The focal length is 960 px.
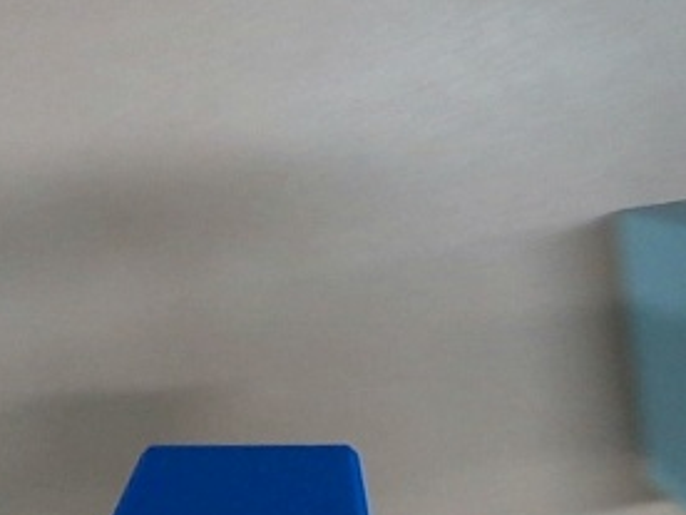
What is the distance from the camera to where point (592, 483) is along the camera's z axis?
321mm

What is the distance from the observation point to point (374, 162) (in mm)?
306

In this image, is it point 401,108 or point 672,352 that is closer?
point 672,352

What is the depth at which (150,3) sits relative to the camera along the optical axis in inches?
11.69

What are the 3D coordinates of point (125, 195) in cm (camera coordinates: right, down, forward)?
(-7.0, -2.0, 30.3)

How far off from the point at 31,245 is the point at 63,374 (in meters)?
0.043

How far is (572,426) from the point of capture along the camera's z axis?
0.319 meters

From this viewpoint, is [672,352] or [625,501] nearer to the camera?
[672,352]

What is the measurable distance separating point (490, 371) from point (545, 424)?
0.083ft

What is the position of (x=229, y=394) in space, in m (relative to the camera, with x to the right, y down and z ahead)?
(-0.037, 0.044, 0.311)

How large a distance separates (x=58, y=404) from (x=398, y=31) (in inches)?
6.39

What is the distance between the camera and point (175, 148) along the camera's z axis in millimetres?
302

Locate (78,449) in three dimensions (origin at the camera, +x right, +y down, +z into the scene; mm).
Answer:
(-87, 62, 310)

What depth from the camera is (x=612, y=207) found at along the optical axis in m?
0.312

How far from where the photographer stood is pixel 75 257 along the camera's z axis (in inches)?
11.95

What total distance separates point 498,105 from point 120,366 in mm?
147

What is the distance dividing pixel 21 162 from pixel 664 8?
210 mm

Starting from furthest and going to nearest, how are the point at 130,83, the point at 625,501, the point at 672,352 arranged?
1. the point at 625,501
2. the point at 130,83
3. the point at 672,352

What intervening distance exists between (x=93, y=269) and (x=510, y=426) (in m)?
0.145

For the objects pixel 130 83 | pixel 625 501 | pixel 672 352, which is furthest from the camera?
pixel 625 501

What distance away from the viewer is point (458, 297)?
0.312 metres

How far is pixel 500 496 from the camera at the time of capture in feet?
1.049

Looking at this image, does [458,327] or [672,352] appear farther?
[458,327]
